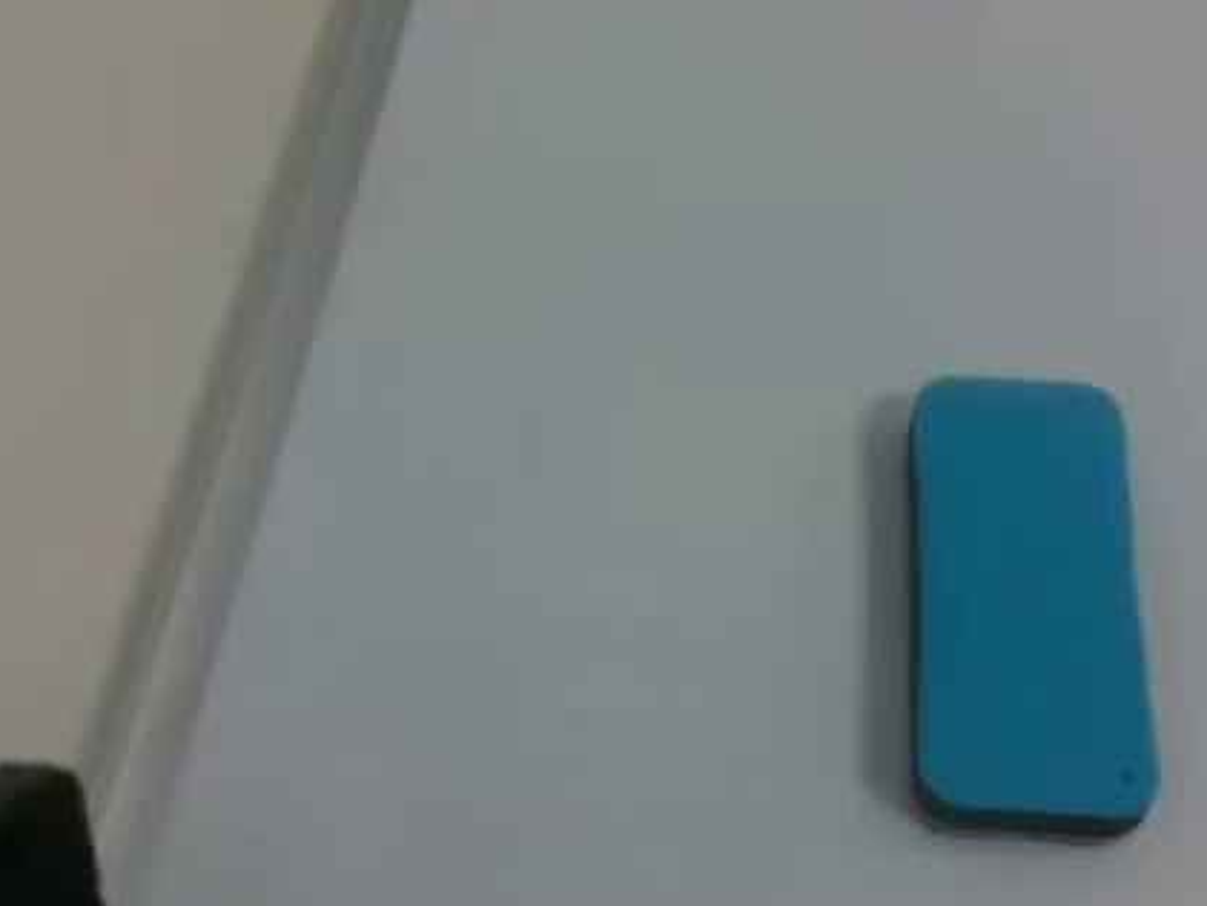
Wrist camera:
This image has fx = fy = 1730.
Query: Please work out how wide the eraser is. Answer in centimetres.
Result: Somewhere near 4.8 centimeters.
Query: What is the true 3D distance from the whiteboard located at (623, 365) to the eraser located at (1024, 600) in centimetres?
Result: Around 11.1 centimeters.
